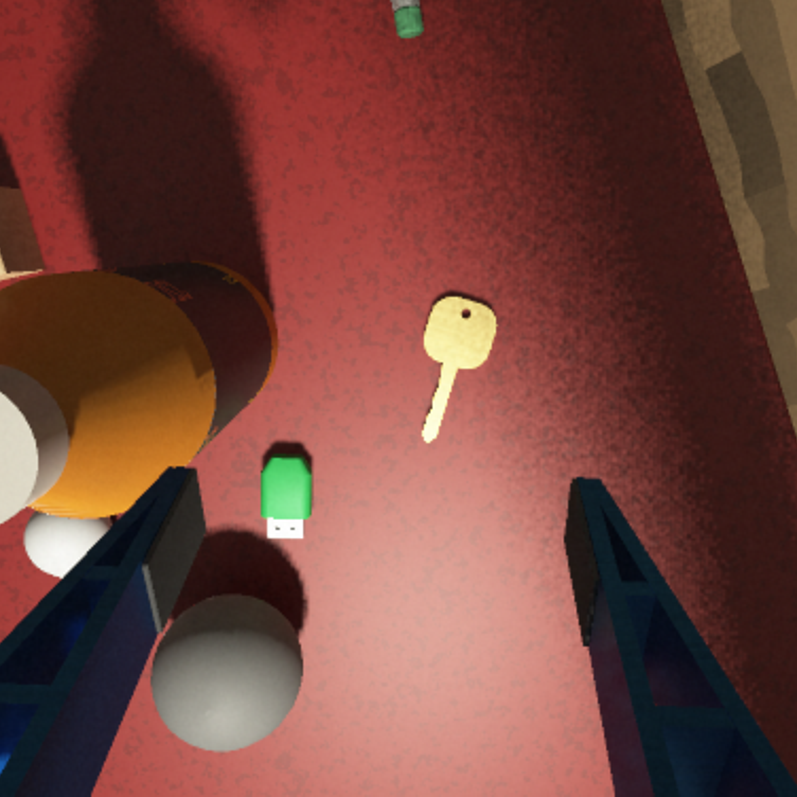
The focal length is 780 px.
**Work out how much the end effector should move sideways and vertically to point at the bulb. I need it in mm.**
131 millimeters to the left and 108 millimeters down, then it's aligned.

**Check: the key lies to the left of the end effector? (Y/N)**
N

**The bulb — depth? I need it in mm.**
Looks like 287 millimeters.

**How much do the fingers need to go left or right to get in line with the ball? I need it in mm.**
My estimate is 65 millimeters to the left.

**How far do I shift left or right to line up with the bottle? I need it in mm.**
Estimate: 67 millimeters to the left.

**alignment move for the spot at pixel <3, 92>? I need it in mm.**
That's 155 millimeters to the left and 35 millimeters up.

